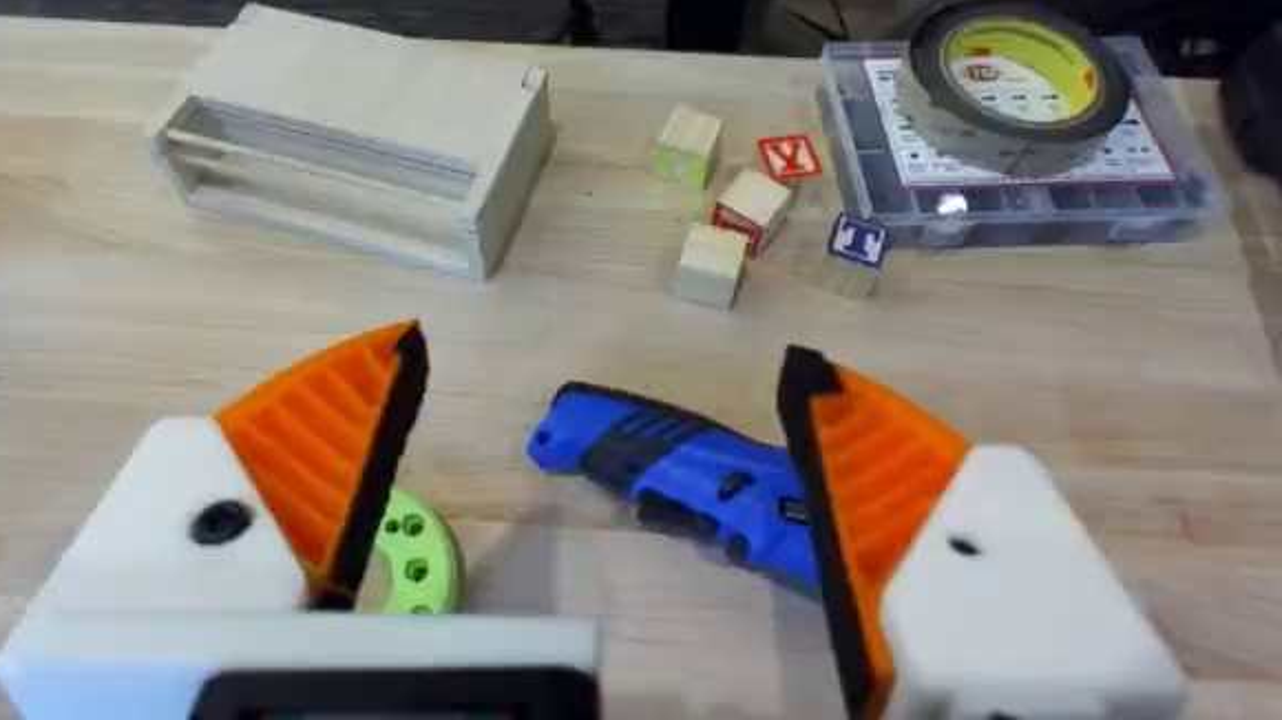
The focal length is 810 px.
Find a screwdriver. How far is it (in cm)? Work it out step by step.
Location: (675, 478)
Endpoints: (667, 531), (715, 422)
Span in pixels = √((715 − 667)² + (531 − 422)²) = 119 px
Real span ≈ 5.1 cm
Depth = focal length × real span ÷ span in pixels = 810 × 5.1 ÷ 119 = 34.7 cm
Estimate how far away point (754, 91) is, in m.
0.507
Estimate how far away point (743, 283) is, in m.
0.432
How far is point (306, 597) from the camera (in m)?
0.109
